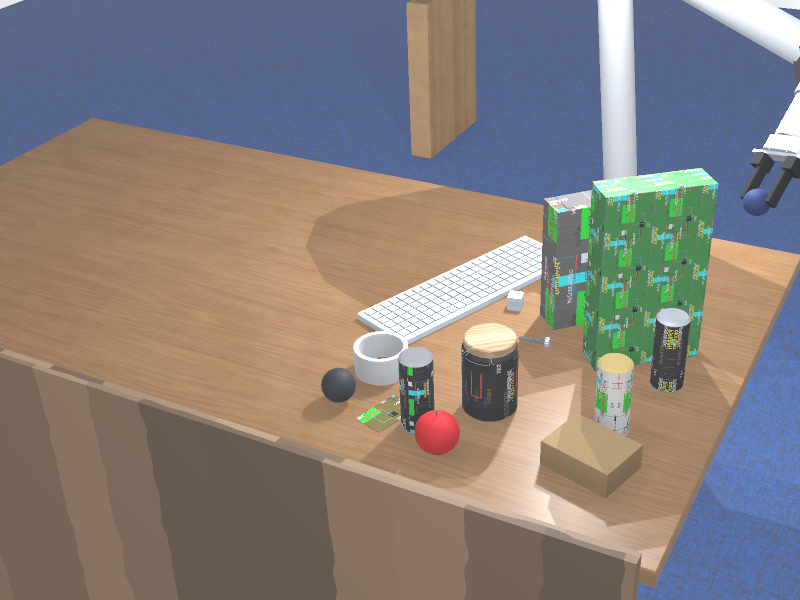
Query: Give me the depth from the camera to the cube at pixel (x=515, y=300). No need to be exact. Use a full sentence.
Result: The estimated depth of the cube at pixel (x=515, y=300) from the camera is 7 feet.
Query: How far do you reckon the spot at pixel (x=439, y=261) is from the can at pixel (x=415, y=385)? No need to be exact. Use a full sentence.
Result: The distance of the spot at pixel (x=439, y=261) from the can at pixel (x=415, y=385) is about 2 feet.
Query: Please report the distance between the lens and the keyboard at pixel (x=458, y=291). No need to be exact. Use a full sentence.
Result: The depth at the keyboard at pixel (x=458, y=291) is 7 feet.
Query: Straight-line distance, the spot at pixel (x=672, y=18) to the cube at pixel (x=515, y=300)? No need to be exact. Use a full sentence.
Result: A straight line from the spot at pixel (x=672, y=18) to the cube at pixel (x=515, y=300) would be 14 feet long.
